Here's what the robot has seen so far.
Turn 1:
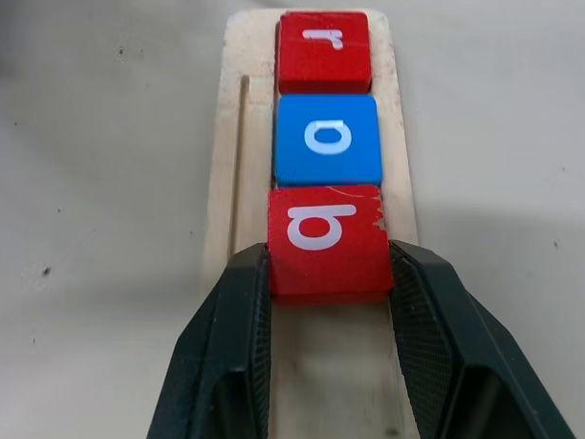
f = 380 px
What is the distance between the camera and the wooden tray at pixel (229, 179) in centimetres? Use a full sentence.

Measured from the camera, the wooden tray at pixel (229, 179) is 11.6 centimetres away.

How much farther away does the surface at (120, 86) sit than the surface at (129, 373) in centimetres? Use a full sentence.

Relative to the surface at (129, 373), the surface at (120, 86) is further back by 3.6 centimetres.

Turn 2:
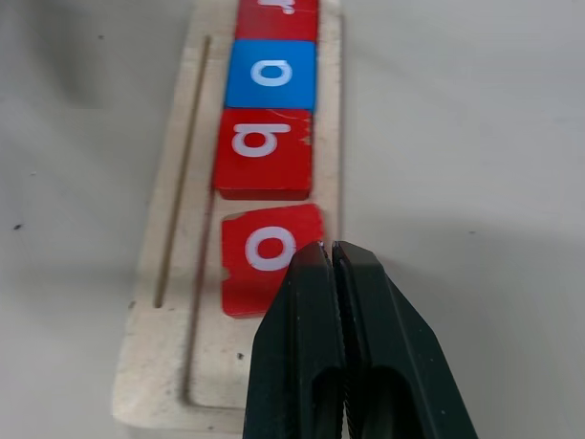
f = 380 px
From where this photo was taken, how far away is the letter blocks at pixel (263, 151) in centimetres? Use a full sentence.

In this image, the depth of the letter blocks at pixel (263, 151) is roughly 12.3 centimetres.

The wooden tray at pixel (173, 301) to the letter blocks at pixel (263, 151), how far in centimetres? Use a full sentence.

Measured in 3D, the distance from the wooden tray at pixel (173, 301) to the letter blocks at pixel (263, 151) is 5.4 centimetres.

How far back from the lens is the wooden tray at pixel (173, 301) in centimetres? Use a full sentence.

Measured from the camera, the wooden tray at pixel (173, 301) is 11.3 centimetres away.

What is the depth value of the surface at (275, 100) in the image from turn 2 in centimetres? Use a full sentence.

Judging by eye, the surface at (275, 100) in the image from turn 2 is 13.1 centimetres from the camera.

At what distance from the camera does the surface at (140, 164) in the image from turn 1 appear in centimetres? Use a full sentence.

The camera depth at the surface at (140, 164) in the image from turn 1 is 12.1 centimetres.

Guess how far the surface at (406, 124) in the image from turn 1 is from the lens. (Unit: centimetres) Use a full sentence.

The distance between the lens and the surface at (406, 124) in the image from turn 1 is 12.7 centimetres.

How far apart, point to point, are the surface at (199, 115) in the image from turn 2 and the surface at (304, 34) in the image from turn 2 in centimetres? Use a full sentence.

A string stretched from the surface at (199, 115) in the image from turn 2 to the surface at (304, 34) in the image from turn 2 would measure 5.1 centimetres.

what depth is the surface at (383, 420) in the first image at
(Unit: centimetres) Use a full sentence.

From the lens, the surface at (383, 420) in the first image is about 9.2 centimetres away.

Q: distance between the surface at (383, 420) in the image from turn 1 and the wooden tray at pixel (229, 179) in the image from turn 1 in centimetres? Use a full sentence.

Going straight from the surface at (383, 420) in the image from turn 1 to the wooden tray at pixel (229, 179) in the image from turn 1 covers 7.8 centimetres.

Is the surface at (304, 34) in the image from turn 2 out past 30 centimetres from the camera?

no

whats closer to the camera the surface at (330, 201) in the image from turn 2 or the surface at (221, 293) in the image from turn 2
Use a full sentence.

Between the surface at (330, 201) in the image from turn 2 and the surface at (221, 293) in the image from turn 2, the one closer to the camera is the surface at (221, 293) in the image from turn 2.

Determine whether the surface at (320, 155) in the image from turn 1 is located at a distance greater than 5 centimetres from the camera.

yes

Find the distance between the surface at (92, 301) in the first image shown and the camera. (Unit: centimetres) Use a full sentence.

Looking through the camera, the surface at (92, 301) in the first image shown is about 10.5 centimetres away.

